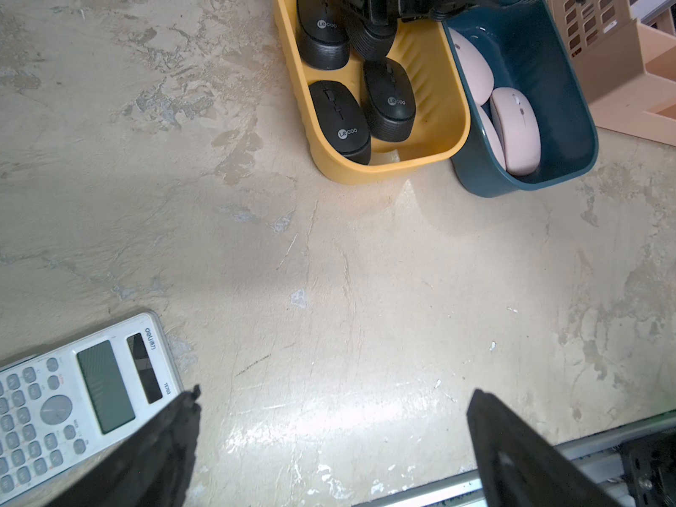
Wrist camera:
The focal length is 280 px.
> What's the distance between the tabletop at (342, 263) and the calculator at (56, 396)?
Best guess: 0.234 m.
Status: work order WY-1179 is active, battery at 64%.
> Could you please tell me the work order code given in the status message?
The work order code is WY-1179.
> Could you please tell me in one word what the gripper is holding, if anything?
Nothing
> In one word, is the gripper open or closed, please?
Open
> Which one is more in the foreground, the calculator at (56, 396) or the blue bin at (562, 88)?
It looks like the calculator is nearer.
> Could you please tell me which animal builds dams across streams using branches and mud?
The beaver
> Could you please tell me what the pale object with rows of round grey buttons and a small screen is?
A calculator
